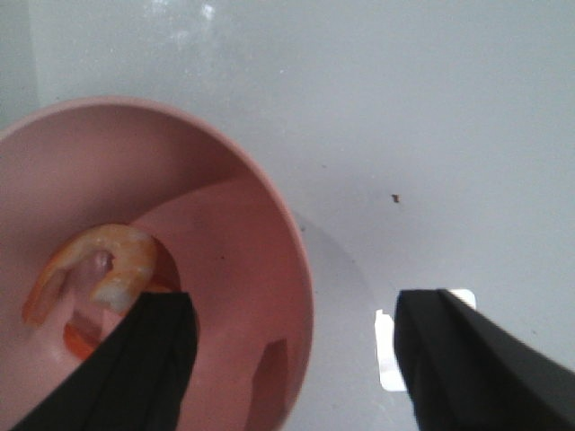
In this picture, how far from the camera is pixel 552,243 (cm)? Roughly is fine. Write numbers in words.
nineteen centimetres

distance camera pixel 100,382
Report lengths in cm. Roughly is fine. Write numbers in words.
eight centimetres

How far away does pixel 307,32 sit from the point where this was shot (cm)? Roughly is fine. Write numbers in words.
twenty centimetres

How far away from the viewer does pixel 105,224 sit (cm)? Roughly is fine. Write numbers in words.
twenty centimetres

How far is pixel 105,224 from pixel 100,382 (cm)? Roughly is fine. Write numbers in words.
thirteen centimetres

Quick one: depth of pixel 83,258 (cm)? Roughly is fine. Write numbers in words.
nineteen centimetres

